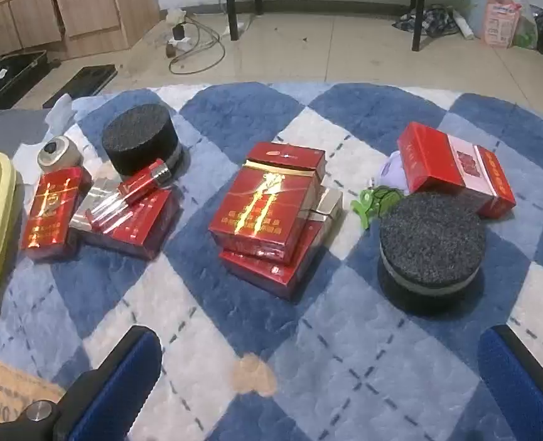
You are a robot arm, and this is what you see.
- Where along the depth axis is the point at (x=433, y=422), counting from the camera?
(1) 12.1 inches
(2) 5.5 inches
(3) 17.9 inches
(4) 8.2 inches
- (4)
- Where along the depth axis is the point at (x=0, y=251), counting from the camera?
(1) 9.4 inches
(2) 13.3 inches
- (2)
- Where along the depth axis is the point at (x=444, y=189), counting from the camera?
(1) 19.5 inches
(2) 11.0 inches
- (2)
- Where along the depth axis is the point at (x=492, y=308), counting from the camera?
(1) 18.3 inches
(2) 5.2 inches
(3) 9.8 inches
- (3)
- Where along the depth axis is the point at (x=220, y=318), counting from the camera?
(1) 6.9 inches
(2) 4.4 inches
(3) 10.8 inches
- (3)
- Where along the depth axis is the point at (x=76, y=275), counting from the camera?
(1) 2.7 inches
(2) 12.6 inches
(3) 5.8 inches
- (2)
